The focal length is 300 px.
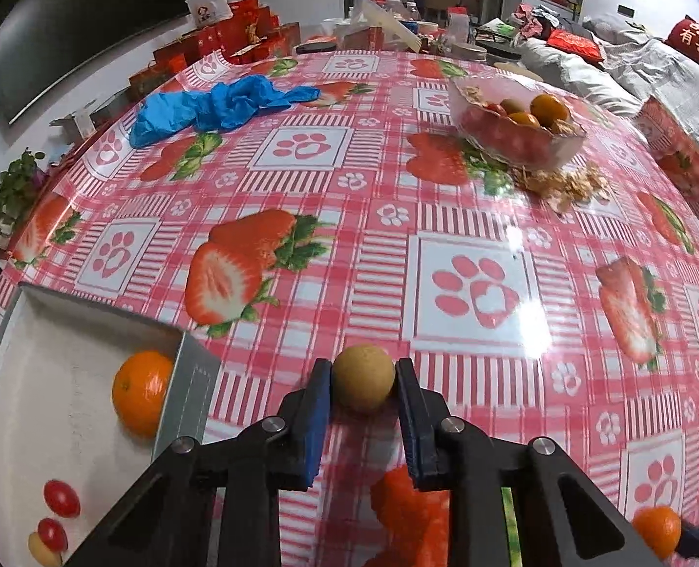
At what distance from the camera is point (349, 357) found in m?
0.113

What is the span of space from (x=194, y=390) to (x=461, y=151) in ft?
0.802

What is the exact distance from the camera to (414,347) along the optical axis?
133mm

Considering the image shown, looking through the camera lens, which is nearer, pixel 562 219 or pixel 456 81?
pixel 562 219

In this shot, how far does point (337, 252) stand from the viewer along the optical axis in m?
0.164

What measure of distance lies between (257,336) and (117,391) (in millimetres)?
73

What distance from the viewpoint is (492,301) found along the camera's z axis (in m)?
0.143

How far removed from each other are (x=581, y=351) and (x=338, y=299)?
13.4 centimetres

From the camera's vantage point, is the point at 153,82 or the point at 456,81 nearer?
the point at 456,81

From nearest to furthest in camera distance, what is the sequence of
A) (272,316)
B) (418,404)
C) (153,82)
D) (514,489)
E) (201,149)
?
(514,489), (418,404), (272,316), (201,149), (153,82)

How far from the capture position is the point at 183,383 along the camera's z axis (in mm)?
101

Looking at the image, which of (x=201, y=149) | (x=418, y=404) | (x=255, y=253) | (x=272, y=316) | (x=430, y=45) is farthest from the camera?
(x=430, y=45)

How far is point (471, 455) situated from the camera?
0.063 metres

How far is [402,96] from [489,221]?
0.202 meters

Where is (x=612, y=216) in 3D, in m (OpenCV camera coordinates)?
(0.217, -0.058, 0.175)

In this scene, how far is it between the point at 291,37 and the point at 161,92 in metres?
2.453

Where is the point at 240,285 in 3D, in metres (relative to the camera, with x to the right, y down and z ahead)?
(-0.059, 0.001, 0.157)

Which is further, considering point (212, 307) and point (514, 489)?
point (212, 307)

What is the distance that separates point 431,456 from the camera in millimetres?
68

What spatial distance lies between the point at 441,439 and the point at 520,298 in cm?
10.3

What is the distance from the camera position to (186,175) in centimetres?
22.0

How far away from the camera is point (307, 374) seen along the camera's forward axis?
5.08 inches

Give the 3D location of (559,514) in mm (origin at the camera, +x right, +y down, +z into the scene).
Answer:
(45, 50, 38)
